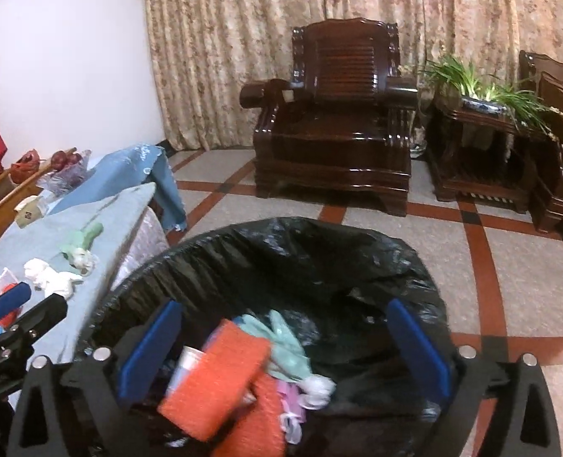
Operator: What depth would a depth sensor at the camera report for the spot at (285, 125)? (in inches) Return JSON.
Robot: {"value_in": 51.0}
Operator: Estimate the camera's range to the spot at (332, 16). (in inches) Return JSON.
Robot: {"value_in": 49.9}
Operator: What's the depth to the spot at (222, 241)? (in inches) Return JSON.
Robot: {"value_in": 12.2}
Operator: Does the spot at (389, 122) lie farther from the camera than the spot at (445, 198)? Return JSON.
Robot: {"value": false}
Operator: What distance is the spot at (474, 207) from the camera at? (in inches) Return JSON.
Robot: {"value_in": 43.4}
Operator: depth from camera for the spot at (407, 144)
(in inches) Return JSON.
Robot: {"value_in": 37.7}
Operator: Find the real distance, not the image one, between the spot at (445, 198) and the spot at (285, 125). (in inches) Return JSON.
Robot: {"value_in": 37.2}
